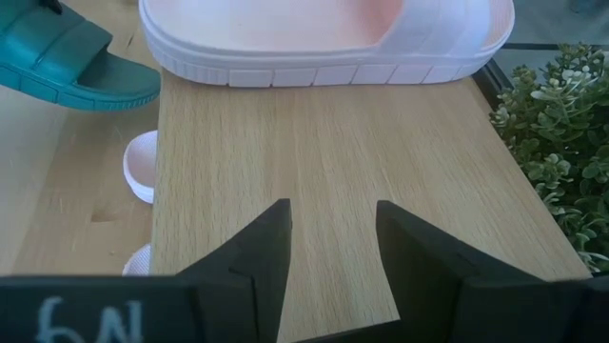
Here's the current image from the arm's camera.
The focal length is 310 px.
Query: From where the fingers are now, what move reaches the light pink soft slide sandal near column 238, row 43? Give all three directions.
Result: 4.5 cm left, then 6.2 cm up, then 8.0 cm forward
Query: What's the forward offset of the green slide from the fingertips along the tool axis?
Result: 16.1 cm
Query: Sideways and up-down adjustment to point the claw at the green slide?
Result: 20.4 cm left, then 4.8 cm up
